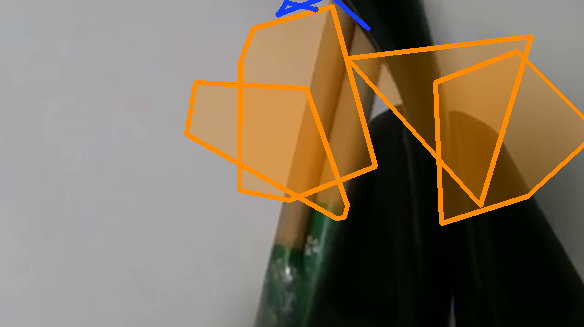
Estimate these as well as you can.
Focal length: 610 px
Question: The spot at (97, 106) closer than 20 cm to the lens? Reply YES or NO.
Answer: YES

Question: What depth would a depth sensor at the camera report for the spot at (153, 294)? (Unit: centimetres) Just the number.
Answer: 13.7

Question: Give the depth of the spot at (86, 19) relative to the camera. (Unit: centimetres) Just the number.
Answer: 14.4

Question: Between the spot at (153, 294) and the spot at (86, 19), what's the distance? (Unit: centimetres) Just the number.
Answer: 6.3

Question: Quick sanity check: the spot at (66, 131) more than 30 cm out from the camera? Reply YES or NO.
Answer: NO

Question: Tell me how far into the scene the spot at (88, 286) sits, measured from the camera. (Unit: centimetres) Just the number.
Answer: 13.9

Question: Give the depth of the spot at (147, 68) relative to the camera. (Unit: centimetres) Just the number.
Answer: 14.2

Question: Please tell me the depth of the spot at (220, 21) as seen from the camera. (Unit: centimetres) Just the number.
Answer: 14.1

